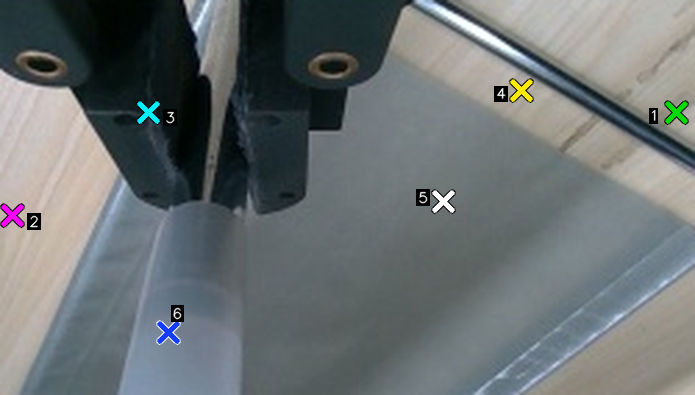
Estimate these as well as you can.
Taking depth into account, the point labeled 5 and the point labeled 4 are 63 mm apart.
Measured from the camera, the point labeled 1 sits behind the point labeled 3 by 202 mm.
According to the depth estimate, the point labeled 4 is 264 mm from the camera.
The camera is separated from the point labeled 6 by 74 mm.
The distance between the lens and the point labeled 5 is 297 mm.
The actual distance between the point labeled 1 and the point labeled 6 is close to 266 mm.
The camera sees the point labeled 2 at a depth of 281 mm.
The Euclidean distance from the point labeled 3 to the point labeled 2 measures 249 mm.
